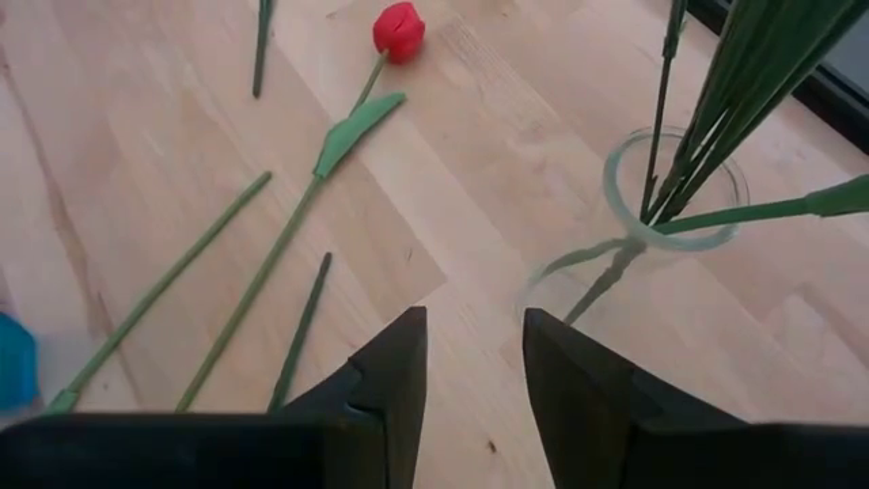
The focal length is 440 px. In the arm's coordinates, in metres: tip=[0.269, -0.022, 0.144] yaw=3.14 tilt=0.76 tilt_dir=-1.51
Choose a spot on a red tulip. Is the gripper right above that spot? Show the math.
Red tulip: pixel (399, 26)
Where the gripper would land: (469, 383)
Error right in the image ≈ -0.044 m
Error up in the image ≈ 0.249 m
Image right, in the arm's axes = (cos(yaw), sin(yaw)) = (cos(3.14), sin(3.14)) = (-1.000, 0.002)
Image up, in the arm's axes = (-sin(yaw), cos(yaw)) = (-0.002, -1.000)
Move = error right × image right + error up × image up = -0.044 × (-1.000, 0.002) + 0.249 × (-0.002, -1.000) = (0.044, -0.249) m
New position = tip + move = (0.269, -0.022) + (0.044, -0.249) = (0.313, -0.271) m
Distance to move = √(0.044² + (-0.249)²) = 0.253 m
Lined up (within 0.02 m)? 0.253 ≥ 0.02, so no
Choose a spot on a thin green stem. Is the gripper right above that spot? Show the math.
Thin green stem: pixel (71, 393)
Where the gripper would land: (469, 383)
Error right in the image ≈ -0.229 m
Error up in the image ≈ -0.006 m
Image right, in the arm's axes = (cos(yaw), sin(yaw)) = (cos(3.14), sin(3.14)) = (-1.000, 0.002)
Image up, in the arm's axes = (-sin(yaw), cos(yaw)) = (-0.002, -1.000)
Move = error right × image right + error up × image up = -0.229 × (-1.000, 0.002) + (-0.006) × (-0.002, -1.000) = (0.229, 0.006) m
New position = tip + move = (0.269, -0.022) + (0.229, 0.006) = (0.498, -0.016) m
Distance to move = √(0.229² + 0.006²) = 0.229 m
Lined up (within 0.02 m)? 0.229 ≥ 0.02, so no
